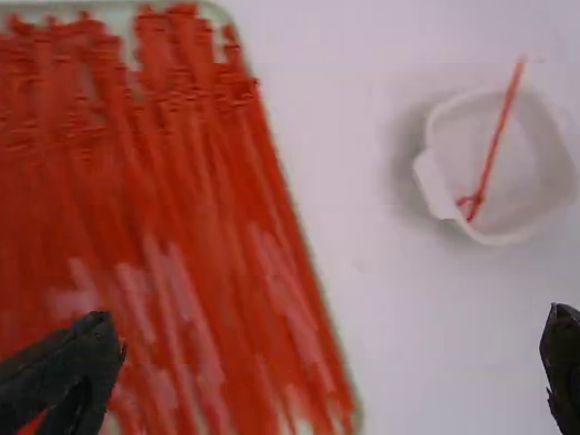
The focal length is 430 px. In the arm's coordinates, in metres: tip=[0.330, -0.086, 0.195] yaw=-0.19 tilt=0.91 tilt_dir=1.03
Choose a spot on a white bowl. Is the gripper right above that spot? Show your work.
White bowl: pixel (535, 179)
Where the gripper would land: (194, 338)
Error right in the image ≈ 0.344 m
Error up in the image ≈ 0.163 m
Image right, in the arm's axes = (cos(yaw), sin(yaw)) = (cos(-0.19), sin(-0.19)) = (0.982, -0.189)
Image up, in the arm's axes = (-sin(yaw), cos(yaw)) = (0.189, 0.982)
Move = error right · image right + error up · image up = 0.344 · (0.982, -0.189) + 0.163 · (0.189, 0.982) = (0.369, 0.095) m
Goal = tip + move = (0.330, -0.086) + (0.369, 0.095) = (0.699, 0.009) m
Length of the move = √(0.369² + 0.095²) = 0.381 m
Lined up (within 0.02 m)? 0.381 ≥ 0.02, so no
